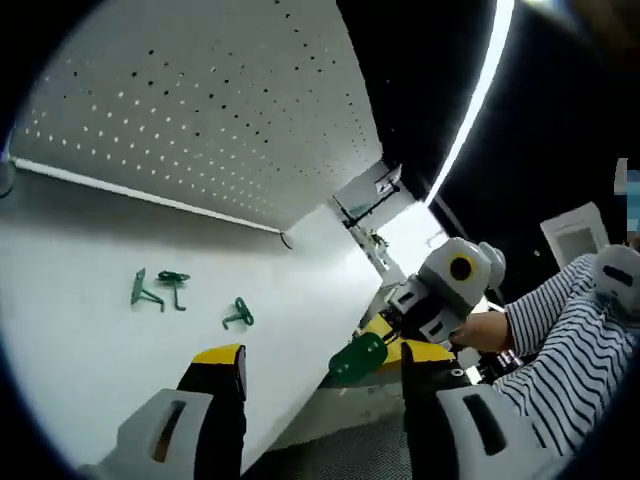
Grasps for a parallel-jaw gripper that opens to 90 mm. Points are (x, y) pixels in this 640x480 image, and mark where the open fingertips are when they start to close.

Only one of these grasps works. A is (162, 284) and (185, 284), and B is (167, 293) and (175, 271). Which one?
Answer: B

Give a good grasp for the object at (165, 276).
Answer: [[174, 268], [175, 304]]

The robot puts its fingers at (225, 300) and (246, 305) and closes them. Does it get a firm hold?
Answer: Yes

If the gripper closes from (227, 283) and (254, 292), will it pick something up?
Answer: No

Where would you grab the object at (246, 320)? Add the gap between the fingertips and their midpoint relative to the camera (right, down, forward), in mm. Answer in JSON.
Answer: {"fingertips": [[229, 293], [254, 335]], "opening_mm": 72, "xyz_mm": [-117, 99, 283]}

